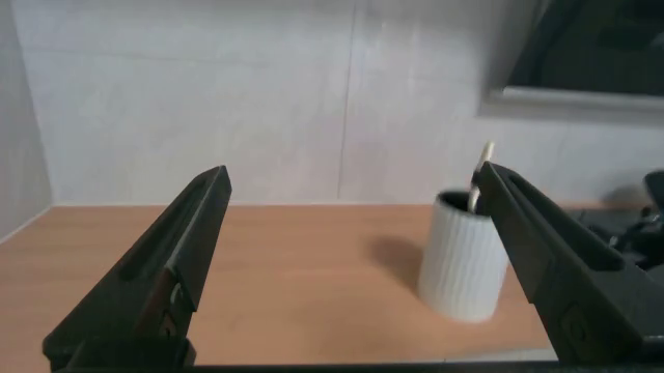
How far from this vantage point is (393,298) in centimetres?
62.3

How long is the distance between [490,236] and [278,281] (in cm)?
38.4

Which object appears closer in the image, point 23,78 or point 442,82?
point 23,78

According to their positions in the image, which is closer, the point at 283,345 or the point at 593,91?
the point at 283,345

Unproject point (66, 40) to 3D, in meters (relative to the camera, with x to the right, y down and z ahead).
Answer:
(-0.610, -0.345, 0.777)

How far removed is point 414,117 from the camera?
1015 millimetres

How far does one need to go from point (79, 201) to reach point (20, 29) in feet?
1.381

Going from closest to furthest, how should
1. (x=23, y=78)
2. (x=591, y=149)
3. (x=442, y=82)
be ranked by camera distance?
(x=23, y=78), (x=442, y=82), (x=591, y=149)

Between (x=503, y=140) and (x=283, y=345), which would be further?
(x=503, y=140)

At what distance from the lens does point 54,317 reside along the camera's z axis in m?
0.515

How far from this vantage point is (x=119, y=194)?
0.926 meters

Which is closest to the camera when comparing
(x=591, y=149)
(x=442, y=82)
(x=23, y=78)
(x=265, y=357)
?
(x=265, y=357)

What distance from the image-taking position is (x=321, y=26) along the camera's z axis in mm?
878

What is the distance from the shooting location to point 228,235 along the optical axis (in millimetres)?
805

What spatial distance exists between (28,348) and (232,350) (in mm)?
276

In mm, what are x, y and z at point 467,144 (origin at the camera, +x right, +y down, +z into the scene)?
(442, -146, 1088)

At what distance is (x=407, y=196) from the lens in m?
1.112

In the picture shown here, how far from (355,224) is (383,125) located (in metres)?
0.311

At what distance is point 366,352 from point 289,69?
710 millimetres

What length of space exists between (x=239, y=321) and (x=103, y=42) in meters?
0.730

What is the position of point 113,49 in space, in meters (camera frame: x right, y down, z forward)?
(-0.518, -0.336, 0.802)

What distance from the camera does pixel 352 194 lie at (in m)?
1.075

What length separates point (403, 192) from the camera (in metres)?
1.104
